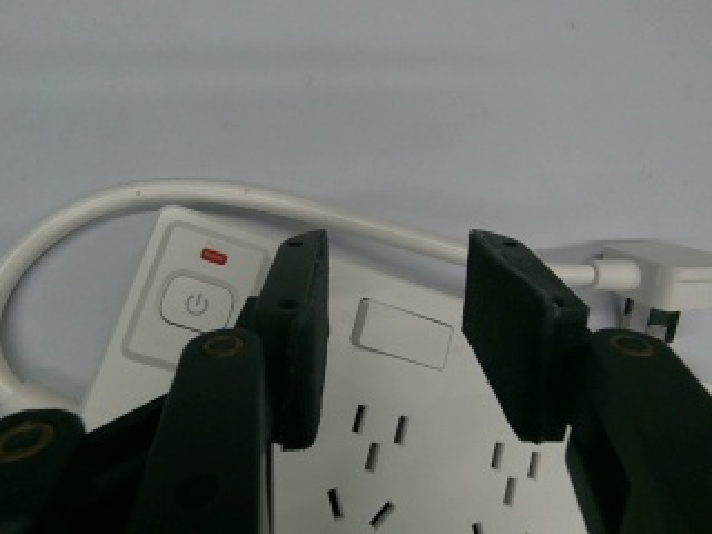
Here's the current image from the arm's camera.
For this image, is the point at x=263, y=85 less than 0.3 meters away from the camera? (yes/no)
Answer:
Yes.
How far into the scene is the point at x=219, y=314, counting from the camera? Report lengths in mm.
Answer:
Somewhere near 130 millimeters.
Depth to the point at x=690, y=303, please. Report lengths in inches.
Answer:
Around 6.4 inches.
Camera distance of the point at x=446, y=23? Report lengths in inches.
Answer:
7.6 inches or so.
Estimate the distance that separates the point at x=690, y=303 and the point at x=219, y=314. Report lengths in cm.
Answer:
Straight line: 15.4 centimeters.
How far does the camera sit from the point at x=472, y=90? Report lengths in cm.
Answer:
Somewhere near 19.2 centimeters.
